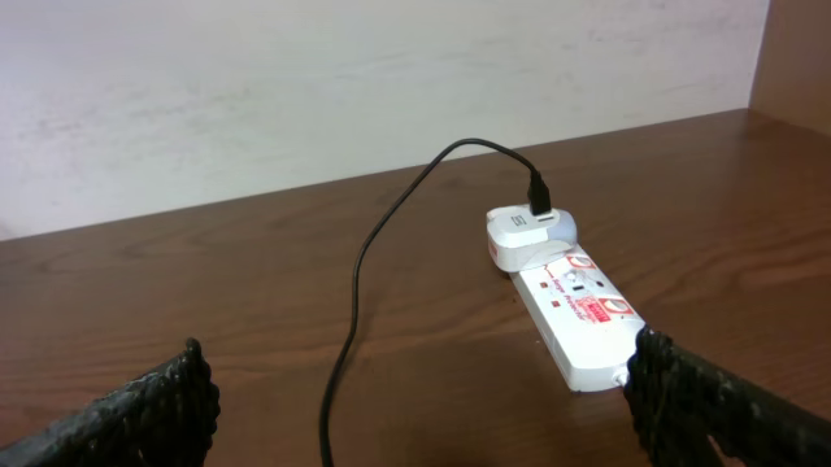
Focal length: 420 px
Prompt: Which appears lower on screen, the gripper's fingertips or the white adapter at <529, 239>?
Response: The gripper's fingertips

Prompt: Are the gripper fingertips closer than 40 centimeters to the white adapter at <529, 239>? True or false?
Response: True

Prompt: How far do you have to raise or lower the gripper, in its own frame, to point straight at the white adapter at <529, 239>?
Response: Down by 7.1 centimeters

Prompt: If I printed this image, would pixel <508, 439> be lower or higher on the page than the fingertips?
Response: Lower

